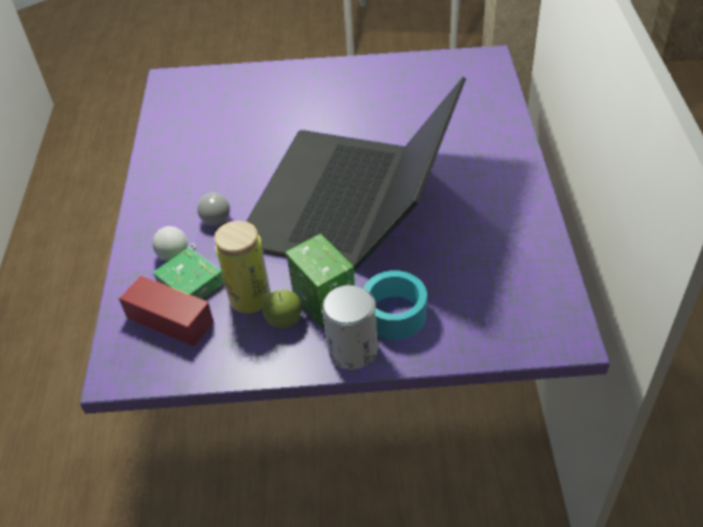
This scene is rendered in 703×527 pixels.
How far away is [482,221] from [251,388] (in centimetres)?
49.3

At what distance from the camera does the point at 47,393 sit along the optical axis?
2.062 m

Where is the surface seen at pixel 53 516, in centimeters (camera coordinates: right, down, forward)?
(-67.2, 57.0, 182.7)

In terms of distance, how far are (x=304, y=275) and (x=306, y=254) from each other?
0.117 ft

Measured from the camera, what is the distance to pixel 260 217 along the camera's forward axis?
1395mm

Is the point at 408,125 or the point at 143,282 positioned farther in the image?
the point at 408,125

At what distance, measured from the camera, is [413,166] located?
1.311 metres

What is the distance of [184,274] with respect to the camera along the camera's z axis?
1290 millimetres

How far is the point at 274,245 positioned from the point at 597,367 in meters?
0.551

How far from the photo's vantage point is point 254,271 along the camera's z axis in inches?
47.21

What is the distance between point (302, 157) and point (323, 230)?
0.199m

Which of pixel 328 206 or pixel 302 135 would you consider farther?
pixel 302 135

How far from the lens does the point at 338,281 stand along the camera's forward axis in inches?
46.56

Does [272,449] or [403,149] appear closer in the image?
[403,149]

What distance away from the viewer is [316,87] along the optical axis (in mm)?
1672

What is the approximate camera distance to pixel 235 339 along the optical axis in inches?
48.46

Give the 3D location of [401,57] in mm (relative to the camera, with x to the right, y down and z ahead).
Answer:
(108, -440, 1730)
